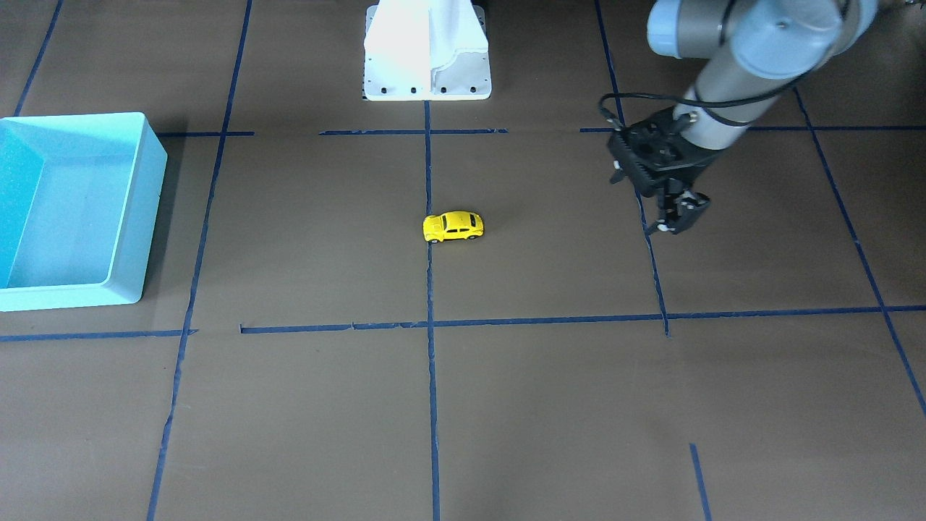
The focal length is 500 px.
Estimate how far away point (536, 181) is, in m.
0.960
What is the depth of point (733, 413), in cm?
79.4
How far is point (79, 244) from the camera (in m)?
0.858
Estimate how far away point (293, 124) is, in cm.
98.7
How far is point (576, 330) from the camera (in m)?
0.841
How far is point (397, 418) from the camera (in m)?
0.772
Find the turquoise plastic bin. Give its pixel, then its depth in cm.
(82, 196), 89.6 cm
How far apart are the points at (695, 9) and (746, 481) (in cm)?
66.6
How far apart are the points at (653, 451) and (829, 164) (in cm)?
70.7
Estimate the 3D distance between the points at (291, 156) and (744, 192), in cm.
87.9
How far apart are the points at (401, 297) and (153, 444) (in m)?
0.427
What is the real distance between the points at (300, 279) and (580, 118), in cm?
63.4
